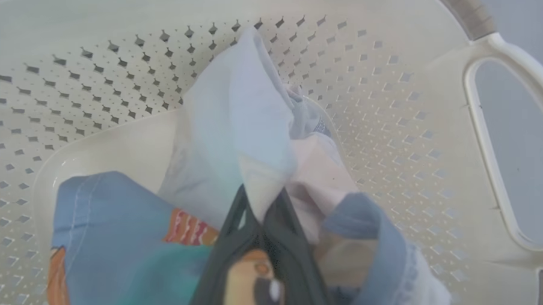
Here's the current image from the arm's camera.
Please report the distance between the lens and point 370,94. Close to 18.9 centimetres.
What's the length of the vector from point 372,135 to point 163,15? Around 15.2 centimetres.
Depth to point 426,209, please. Around 18.2 centimetres.
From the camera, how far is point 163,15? I'd say 13.1 centimetres.
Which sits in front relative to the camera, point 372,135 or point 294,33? Point 294,33.
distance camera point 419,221 Maybe 18.8 centimetres.
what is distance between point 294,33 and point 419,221 It's about 14.1 centimetres.
